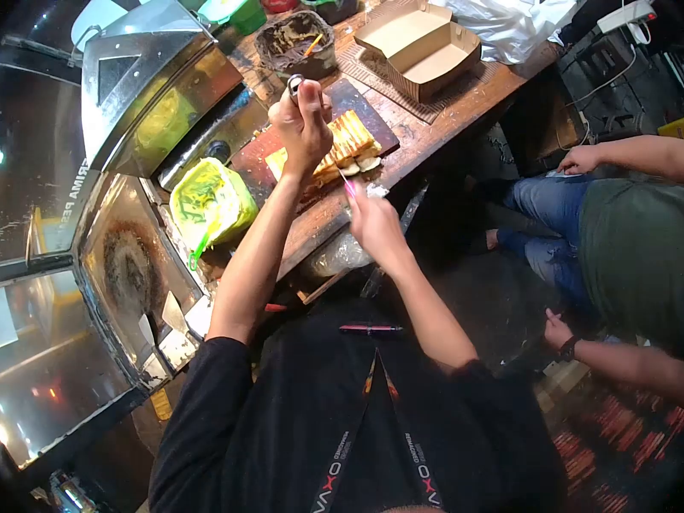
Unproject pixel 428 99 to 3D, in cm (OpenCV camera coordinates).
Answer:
(17.6, -31.9, 44.7)

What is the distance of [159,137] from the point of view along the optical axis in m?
0.432

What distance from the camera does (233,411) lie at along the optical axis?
21.4 centimetres

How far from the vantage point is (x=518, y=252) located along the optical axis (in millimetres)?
1227

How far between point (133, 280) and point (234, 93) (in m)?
0.623

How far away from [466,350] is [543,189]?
685 mm

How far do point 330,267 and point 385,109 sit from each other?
0.358 m

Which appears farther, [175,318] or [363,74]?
[175,318]

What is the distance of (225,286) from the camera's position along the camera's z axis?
29.9 cm

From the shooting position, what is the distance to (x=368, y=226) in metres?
0.374

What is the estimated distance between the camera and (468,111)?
0.441 meters

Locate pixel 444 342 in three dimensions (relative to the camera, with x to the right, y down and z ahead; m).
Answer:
(0.145, 0.122, 0.340)

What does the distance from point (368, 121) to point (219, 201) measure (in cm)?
35.6

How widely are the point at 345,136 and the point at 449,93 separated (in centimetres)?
25.8

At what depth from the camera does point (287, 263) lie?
52.4 cm

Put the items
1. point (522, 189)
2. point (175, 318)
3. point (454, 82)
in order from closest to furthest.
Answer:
1. point (454, 82)
2. point (175, 318)
3. point (522, 189)

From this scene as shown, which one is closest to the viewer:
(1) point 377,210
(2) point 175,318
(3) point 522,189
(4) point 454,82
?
(1) point 377,210

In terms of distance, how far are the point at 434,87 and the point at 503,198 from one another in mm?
1027

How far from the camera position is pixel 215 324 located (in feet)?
0.942

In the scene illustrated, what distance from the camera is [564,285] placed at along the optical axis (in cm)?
53.6

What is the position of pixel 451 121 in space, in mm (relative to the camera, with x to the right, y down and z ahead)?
(222, -273, 449)

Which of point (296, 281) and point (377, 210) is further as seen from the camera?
point (296, 281)

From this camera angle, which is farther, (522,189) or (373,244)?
(522,189)
